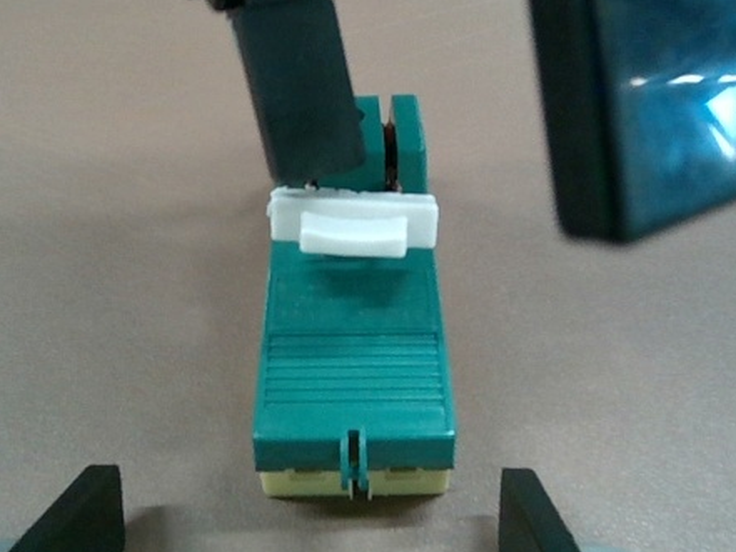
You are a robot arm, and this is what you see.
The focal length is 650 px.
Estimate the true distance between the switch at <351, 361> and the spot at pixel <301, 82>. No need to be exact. 6 centimetres
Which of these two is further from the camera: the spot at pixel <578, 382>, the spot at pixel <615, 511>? The spot at pixel <578, 382>
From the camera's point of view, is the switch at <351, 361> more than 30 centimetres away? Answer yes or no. No
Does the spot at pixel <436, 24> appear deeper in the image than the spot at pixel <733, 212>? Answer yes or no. Yes
